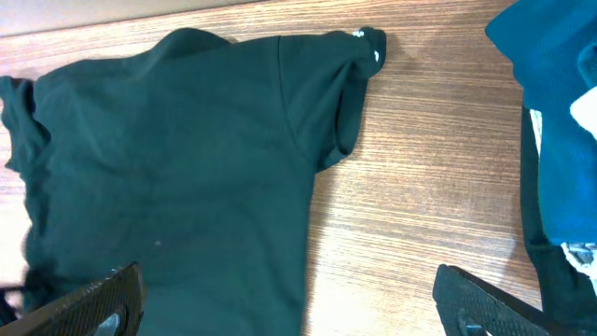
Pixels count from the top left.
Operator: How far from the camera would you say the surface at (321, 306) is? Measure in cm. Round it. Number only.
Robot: 29
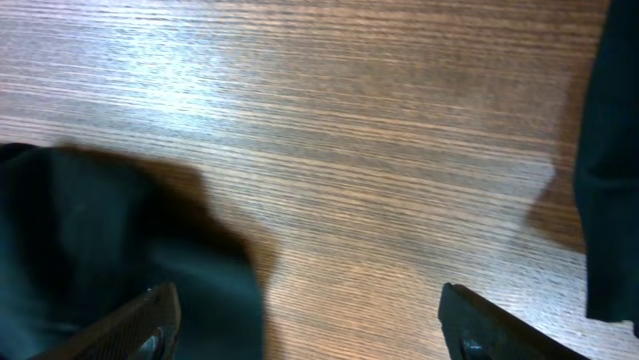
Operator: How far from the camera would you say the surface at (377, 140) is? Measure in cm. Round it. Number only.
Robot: 15
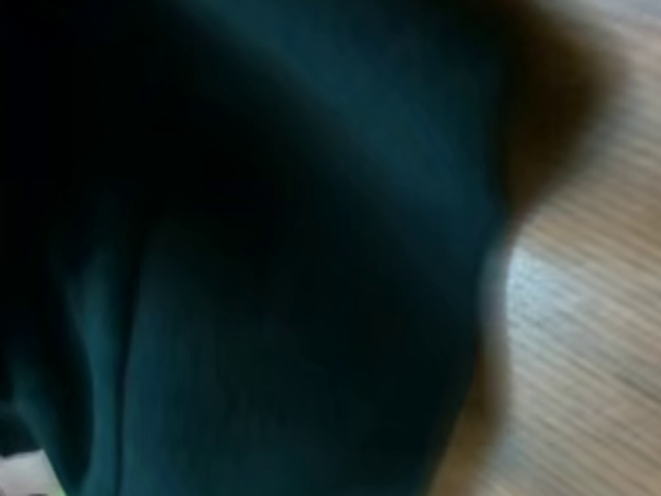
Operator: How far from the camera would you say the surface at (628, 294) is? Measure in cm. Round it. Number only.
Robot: 9
